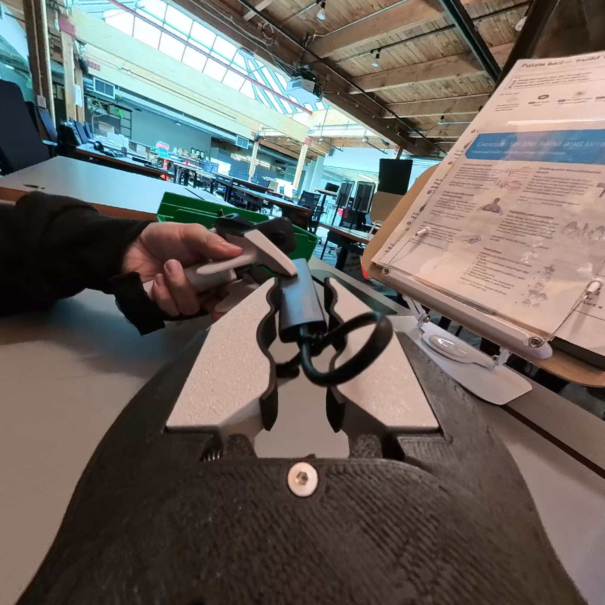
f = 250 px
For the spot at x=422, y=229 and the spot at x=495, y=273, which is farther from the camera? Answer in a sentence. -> The spot at x=422, y=229 lies farther out.
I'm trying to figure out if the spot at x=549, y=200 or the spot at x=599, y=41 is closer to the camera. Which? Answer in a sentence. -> The spot at x=549, y=200 is nearer the lens.
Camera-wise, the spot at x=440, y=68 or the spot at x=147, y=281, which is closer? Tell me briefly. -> Closer: the spot at x=147, y=281
